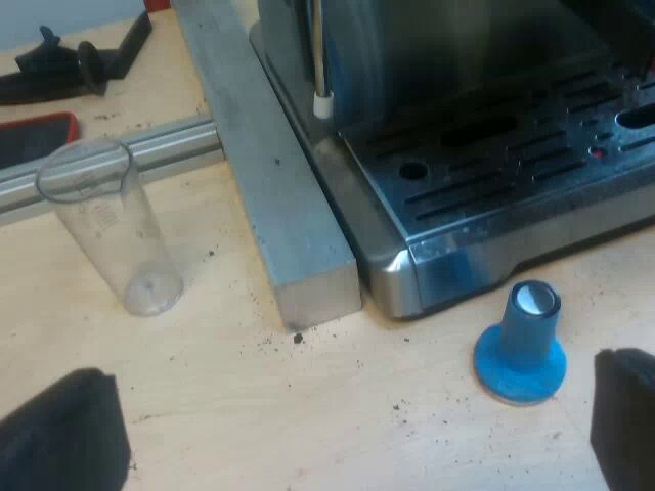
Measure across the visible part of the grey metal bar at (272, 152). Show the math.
Actual size: about 4.8 cm
Opposite edges: (231, 167), (298, 144)
Apparent size = sqrt((298 - 231)^2 + (167 - 144)^2) = 71 px
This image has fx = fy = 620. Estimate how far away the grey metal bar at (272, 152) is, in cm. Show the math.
Depth = focal length * actual size / apparent size = 620 * 4.8 / 71 = 41.9 cm
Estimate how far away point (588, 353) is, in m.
0.36
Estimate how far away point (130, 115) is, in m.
0.55
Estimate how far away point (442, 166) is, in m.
0.39
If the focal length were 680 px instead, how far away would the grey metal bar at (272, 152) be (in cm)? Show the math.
Depth = focal length * actual size / apparent size = 680 * 4.8 / 71 = 46.0 cm
